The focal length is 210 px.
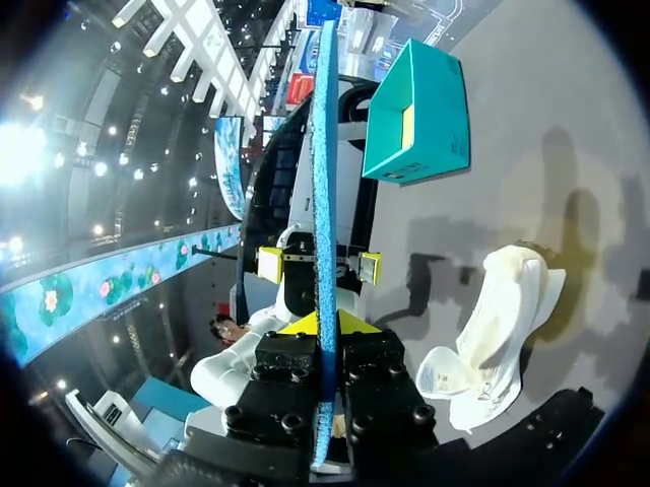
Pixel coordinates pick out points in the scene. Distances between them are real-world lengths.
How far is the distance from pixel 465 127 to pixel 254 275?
277.6 cm

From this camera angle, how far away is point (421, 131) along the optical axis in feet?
1.086

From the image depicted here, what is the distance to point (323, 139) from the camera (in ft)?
0.231

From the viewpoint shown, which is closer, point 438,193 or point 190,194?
point 438,193

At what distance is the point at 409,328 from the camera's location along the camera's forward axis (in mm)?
506

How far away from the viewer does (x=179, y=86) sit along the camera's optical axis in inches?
158.14

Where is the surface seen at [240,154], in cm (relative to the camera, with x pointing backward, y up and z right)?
(-600.4, 248.0, -279.4)

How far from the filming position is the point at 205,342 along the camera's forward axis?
5.911 meters

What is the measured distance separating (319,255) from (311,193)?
2517mm

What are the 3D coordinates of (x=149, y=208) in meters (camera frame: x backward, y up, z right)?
(-4.346, 0.701, -4.919)

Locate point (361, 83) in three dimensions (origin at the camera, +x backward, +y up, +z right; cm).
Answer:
(-249.6, 213.3, 44.2)

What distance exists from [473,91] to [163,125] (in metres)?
6.791

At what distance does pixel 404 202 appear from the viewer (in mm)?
666

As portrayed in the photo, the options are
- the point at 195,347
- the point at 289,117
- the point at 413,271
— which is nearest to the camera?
the point at 413,271

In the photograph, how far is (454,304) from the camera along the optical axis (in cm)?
35.7

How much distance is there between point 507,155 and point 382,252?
23.87 inches

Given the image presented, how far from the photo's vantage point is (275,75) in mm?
6035

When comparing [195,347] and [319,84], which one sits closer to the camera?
[319,84]

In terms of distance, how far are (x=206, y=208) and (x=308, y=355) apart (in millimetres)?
7413

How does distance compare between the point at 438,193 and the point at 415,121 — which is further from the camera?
the point at 438,193

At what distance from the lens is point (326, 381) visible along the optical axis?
0.078 metres

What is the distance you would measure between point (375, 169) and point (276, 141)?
2.329 metres

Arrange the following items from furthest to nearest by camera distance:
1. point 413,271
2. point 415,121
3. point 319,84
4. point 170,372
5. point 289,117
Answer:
1. point 170,372
2. point 289,117
3. point 413,271
4. point 415,121
5. point 319,84
